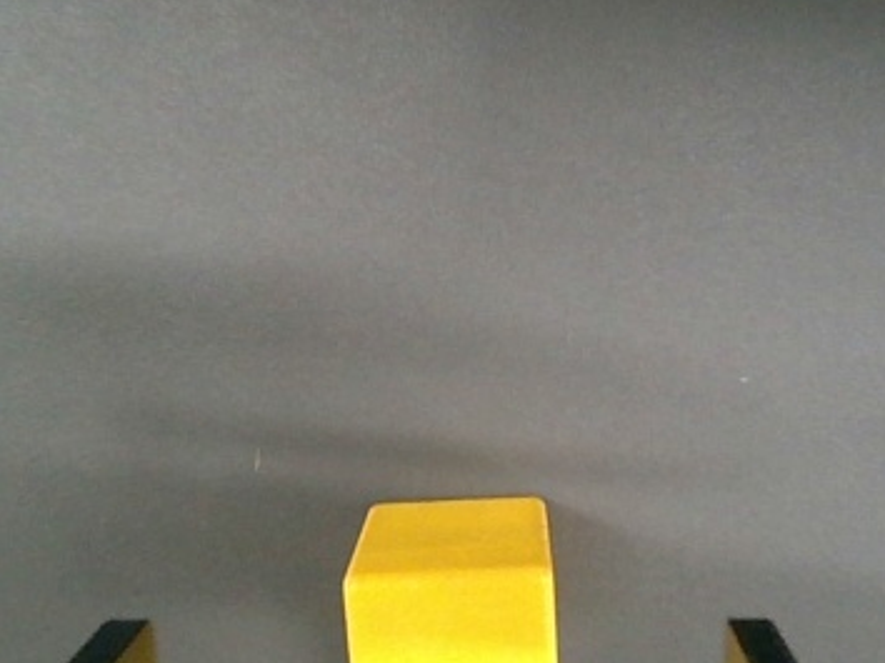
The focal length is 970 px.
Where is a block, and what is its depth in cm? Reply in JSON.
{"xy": [453, 576], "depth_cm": 22.8}
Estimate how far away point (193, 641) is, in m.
0.286
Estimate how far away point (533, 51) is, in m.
0.258
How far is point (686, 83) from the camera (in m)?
0.259
